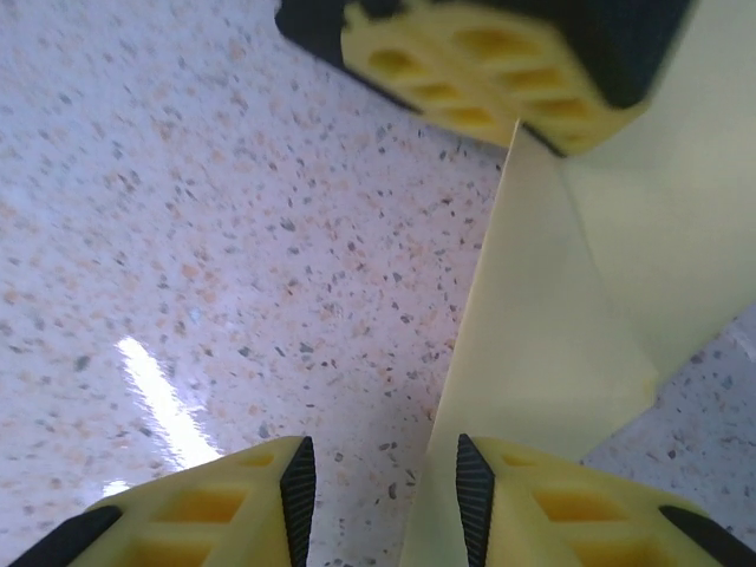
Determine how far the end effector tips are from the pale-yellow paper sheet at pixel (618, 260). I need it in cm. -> 8.9 centimeters, roughly.
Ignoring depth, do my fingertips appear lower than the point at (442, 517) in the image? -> No.
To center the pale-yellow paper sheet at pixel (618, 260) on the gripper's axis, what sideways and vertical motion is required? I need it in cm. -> It's 6.7 centimeters right and 2.1 centimeters up in the gripper's frame.
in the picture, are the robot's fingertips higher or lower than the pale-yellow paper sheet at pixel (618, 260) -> The robot's fingertips are lower in the picture.
